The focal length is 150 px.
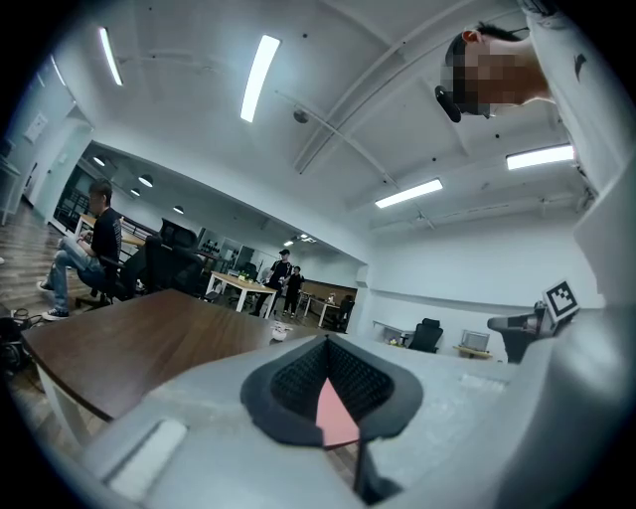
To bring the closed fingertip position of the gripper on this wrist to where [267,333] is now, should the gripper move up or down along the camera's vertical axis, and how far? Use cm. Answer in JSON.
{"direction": "down", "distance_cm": 29.7}

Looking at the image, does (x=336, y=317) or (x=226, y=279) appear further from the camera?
(x=336, y=317)

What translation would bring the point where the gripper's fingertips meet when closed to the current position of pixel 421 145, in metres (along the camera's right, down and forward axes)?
(1.494, -1.763, 1.570)

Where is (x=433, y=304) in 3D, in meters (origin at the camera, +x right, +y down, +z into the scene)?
(2.178, 0.887, 2.456)

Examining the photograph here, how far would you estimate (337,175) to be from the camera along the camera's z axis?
9.675 ft

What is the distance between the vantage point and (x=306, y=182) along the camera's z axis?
314.3 centimetres

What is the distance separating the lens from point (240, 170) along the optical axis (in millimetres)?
2446

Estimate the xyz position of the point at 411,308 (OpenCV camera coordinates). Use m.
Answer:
(1.899, 1.046, 2.803)

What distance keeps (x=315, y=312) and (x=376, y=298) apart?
2.876 metres

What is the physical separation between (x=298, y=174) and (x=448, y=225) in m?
3.401

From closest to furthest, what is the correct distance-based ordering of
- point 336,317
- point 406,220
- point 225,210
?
1. point 406,220
2. point 336,317
3. point 225,210

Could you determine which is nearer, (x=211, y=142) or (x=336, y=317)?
(x=211, y=142)

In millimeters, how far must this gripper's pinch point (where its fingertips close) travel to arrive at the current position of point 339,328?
4622

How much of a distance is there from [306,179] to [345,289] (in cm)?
335.8

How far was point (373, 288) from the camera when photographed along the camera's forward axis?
3740 mm

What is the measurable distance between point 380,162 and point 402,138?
609 millimetres

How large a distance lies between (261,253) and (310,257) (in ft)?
7.091

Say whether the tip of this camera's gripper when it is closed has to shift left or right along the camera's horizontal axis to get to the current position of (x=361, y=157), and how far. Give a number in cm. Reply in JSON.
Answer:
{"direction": "right", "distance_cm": 69.2}

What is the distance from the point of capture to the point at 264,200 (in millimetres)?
2712

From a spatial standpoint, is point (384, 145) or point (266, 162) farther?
point (266, 162)

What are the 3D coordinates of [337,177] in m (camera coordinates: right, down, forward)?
(0.339, -1.777, 3.006)

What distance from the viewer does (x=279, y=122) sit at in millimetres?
2076

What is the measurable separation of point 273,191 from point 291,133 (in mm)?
1166

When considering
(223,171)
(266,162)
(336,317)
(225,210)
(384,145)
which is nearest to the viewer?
(384,145)

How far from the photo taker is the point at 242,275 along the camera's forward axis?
268.8 centimetres

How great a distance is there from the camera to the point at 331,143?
7.056ft

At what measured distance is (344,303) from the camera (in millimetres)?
3794
